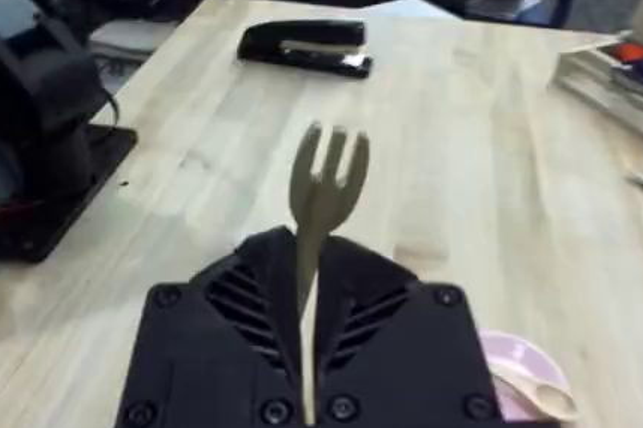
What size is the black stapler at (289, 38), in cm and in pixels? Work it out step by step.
Real size ~ 15.1 cm
Edges: (245, 31), (357, 49)
Apparent size = sqrt((357 - 245)**2 + (49 - 31)**2) = 113 px
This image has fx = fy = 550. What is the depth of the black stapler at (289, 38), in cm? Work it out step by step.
Depth = focal length * real size / apparent size = 550 * 15.1 / 113 = 73.5 cm
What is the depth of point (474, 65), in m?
0.757
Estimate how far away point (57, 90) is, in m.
0.417
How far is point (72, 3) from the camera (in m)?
2.402
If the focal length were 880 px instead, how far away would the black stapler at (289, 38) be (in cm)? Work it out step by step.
Depth = focal length * real size / apparent size = 880 * 15.1 / 113 = 117.6 cm
